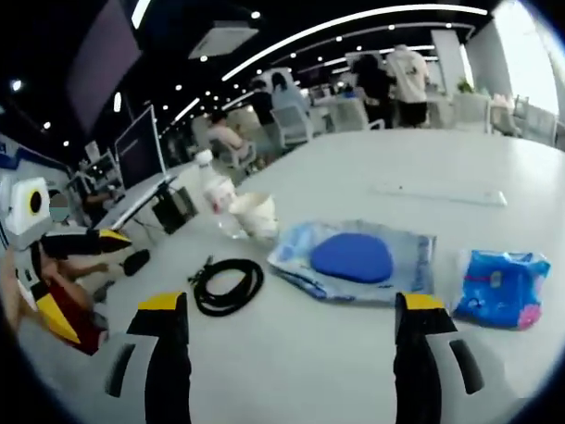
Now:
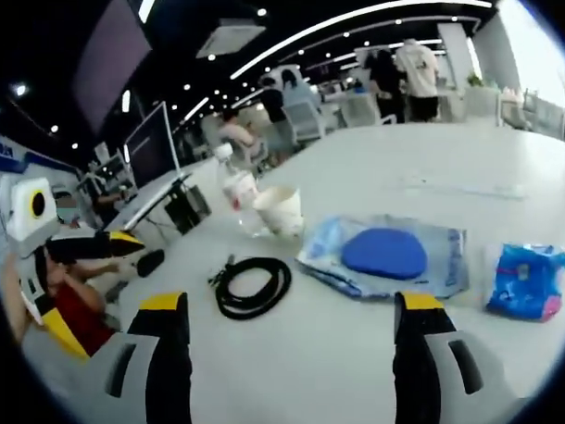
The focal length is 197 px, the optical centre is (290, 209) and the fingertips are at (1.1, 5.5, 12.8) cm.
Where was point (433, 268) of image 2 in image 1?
[400, 273]
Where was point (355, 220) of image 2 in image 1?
[327, 225]
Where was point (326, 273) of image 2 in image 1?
[295, 275]
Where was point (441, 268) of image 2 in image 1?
[407, 273]
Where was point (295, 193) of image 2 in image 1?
[268, 198]
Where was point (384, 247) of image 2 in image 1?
[352, 252]
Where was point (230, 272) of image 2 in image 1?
[208, 271]
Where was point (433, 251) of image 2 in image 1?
[400, 256]
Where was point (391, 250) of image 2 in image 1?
[358, 254]
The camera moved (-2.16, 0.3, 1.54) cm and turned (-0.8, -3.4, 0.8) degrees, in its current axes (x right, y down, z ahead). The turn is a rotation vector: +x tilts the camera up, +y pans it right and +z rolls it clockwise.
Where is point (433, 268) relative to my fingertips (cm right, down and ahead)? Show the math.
Match in image 1: (400, 273)
Lens distortion: too large to triangulate
Depth ≈ 16.6 cm
Right of the camera ≈ 15.7 cm
Down from the camera ≈ 6.4 cm
Offset = (right, down, depth) - fingertips = (15.7, 6.4, 16.6) - (1.1, 5.5, 12.8) = (14.6, 0.9, 3.8) cm
Is that point where the fingertips would close? no
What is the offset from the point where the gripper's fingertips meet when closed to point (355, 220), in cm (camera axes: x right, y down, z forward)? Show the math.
Match in image 1: (327, 225)
Lens distortion: too large to triangulate
Depth ≈ 28.7 cm
Right of the camera ≈ 9.9 cm
Down from the camera ≈ 1.7 cm
Offset = (right, down, depth) - fingertips = (9.9, 1.7, 28.7) - (1.1, 5.5, 12.8) = (8.8, -3.8, 15.9) cm
Is that point where the fingertips would close? no
